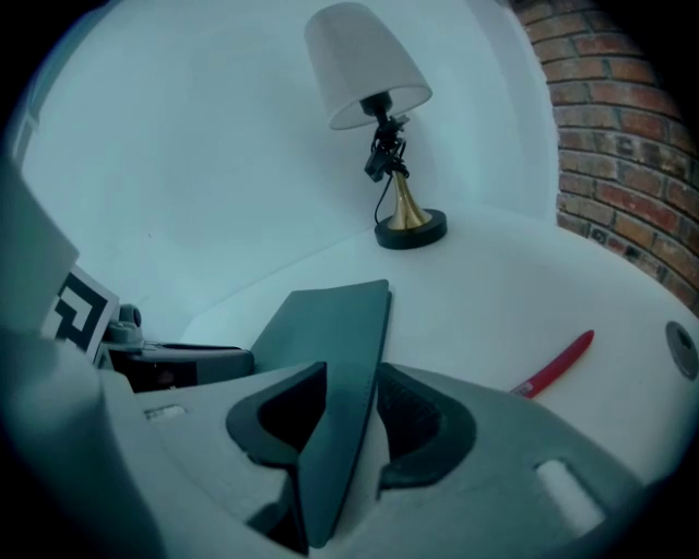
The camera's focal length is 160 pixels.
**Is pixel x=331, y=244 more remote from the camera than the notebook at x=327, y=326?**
yep

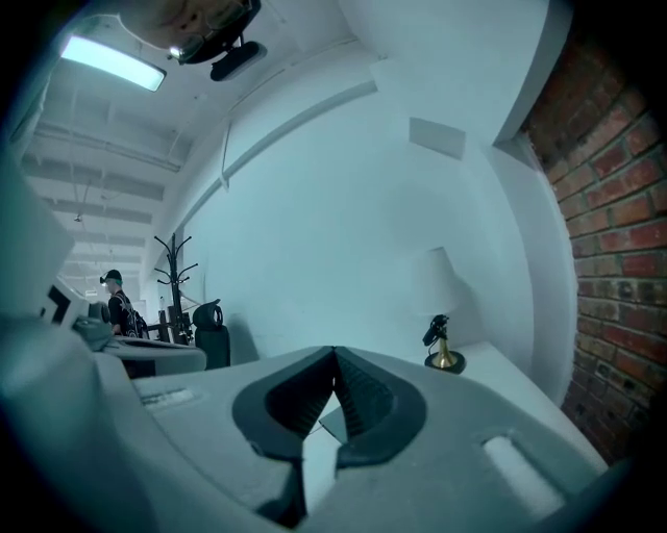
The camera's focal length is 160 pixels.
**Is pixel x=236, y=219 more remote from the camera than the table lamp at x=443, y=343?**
yep

